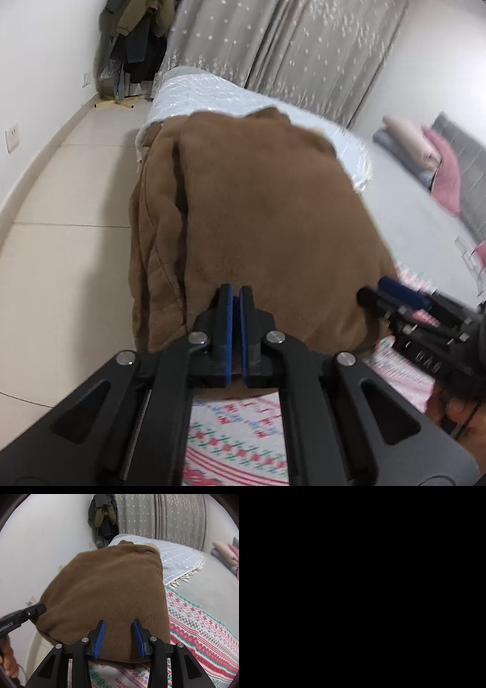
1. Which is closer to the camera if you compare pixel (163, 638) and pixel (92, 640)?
pixel (92, 640)
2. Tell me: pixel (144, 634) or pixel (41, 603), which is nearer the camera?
pixel (144, 634)
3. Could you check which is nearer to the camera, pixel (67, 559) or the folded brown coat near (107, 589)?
folded brown coat near (107, 589)
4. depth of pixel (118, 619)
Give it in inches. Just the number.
4.2
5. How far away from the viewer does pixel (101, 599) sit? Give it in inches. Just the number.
4.8
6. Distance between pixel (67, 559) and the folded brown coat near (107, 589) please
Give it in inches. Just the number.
43.8
